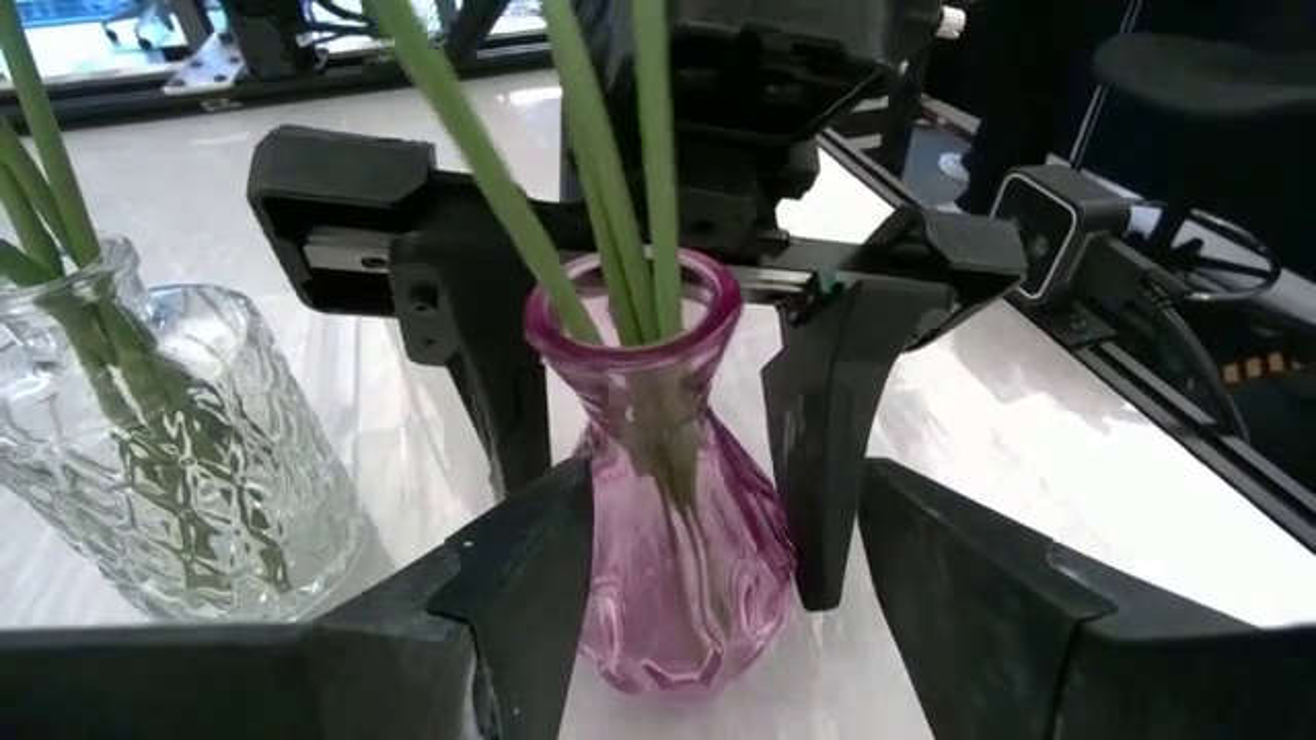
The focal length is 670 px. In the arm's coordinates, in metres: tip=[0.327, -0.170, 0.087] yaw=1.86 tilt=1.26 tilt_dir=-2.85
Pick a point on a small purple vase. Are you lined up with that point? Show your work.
Small purple vase: pixel (691, 593)
Spot straight below the gripper: (716, 642)
Offset right in the picture ~ -0.005 m
Offset up in the picture ~ 0.005 m
Picture right, in the arm's axes = (cos(yaw), sin(yaw)) = (cos(1.86), sin(1.86)) = (-0.285, 0.958)
Picture up, in the arm's axes = (-sin(yaw), cos(yaw)) = (-0.958, -0.285)
Move = offset right * picture right + offset up * picture up = -0.005 * (-0.285, 0.958) + 0.005 * (-0.958, -0.285) = (-0.003, -0.006) m
New position = tip + move = (0.327, -0.170) + (-0.003, -0.006) = (0.324, -0.176) m
Distance to move = sqrt((-0.003)**2 + (-0.006)**2) = 0.007 m
Lined up (within 0.02 m)? 0.007 < 0.02, so yes
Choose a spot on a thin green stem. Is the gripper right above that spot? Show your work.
Thin green stem: pixel (669, 276)
Spot straight below the gripper: (716, 642)
Offset right in the picture ~ -0.009 m
Offset up in the picture ~ 0.018 m
Picture right, in the arm's axes = (cos(yaw), sin(yaw)) = (cos(1.86), sin(1.86)) = (-0.285, 0.958)
Picture up, in the arm's axes = (-sin(yaw), cos(yaw)) = (-0.958, -0.285)
Move = offset right * picture right + offset up * picture up = -0.009 * (-0.285, 0.958) + 0.018 * (-0.958, -0.285) = (-0.015, -0.014) m
New position = tip + move = (0.327, -0.170) + (-0.015, -0.014) = (0.312, -0.184) m
Distance to move = sqrt((-0.015)**2 + (-0.014)**2) = 0.021 m
Lined up (within 0.02 m)? 0.021 >= 0.02, so no
